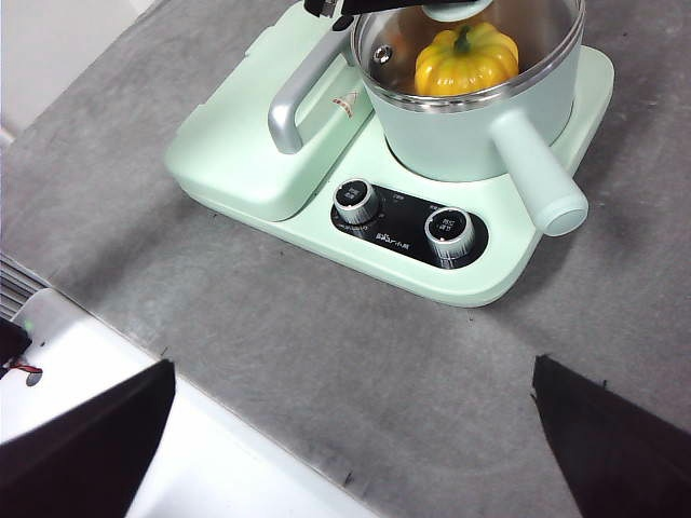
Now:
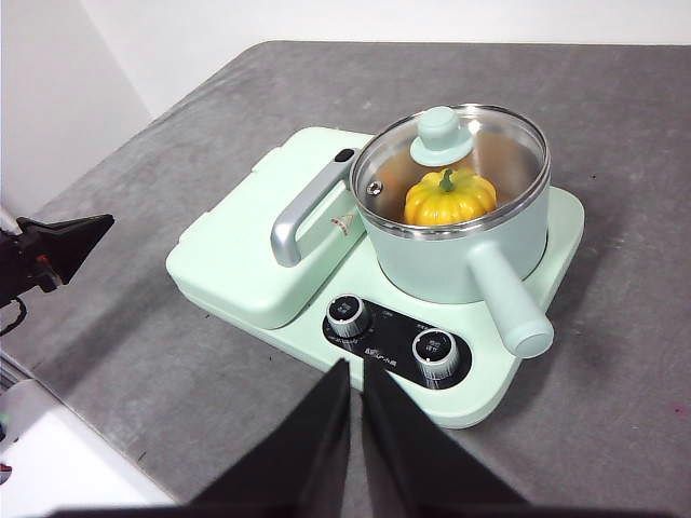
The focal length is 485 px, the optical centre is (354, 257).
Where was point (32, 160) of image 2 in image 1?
[25, 74]
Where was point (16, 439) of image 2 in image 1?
[43, 344]
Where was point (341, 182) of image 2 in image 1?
[342, 56]
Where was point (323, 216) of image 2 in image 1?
[324, 96]
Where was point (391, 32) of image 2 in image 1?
out of view
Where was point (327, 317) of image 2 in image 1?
[335, 205]
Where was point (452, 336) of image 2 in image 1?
[468, 214]
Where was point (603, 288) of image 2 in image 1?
[632, 156]
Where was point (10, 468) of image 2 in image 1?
[40, 370]
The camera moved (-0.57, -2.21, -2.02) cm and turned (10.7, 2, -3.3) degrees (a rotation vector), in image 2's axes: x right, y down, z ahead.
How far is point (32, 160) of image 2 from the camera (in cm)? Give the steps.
Match in image 1: (25, 74)
Lens distortion: small
Corrected for the turn = (25, 74) rotated by (-10.7, -2, 3.3) degrees = (27, 151)
Shift in y = 151 - 160 = -9 px, too small to triangulate
Depth by eye ~ 135.0 cm
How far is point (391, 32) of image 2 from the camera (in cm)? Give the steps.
Match in image 1: out of view, so can't triangulate
Depth by eye ~ 89.6 cm
